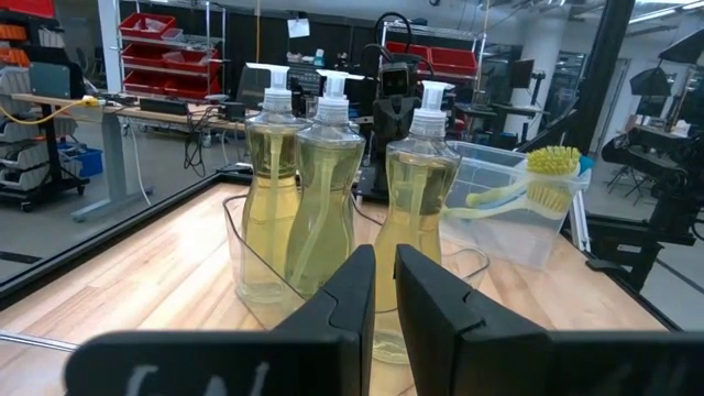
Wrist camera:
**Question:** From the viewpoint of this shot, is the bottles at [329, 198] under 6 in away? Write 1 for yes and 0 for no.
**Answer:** 0

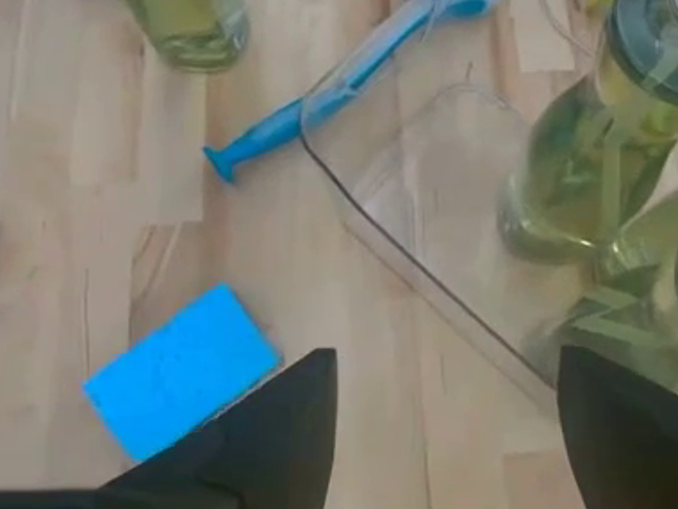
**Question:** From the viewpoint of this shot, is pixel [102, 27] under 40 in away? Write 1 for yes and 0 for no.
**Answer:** 1

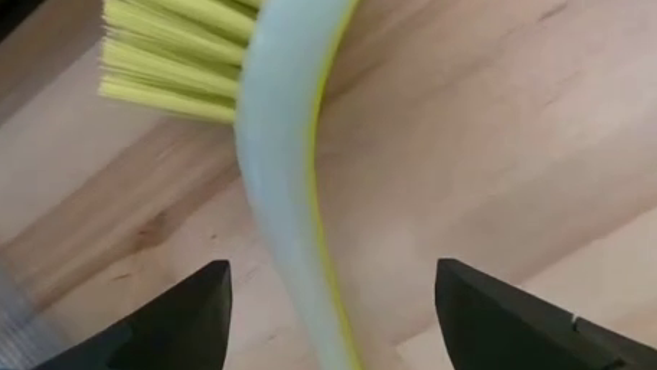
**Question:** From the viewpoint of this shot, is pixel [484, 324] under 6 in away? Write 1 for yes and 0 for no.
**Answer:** 1

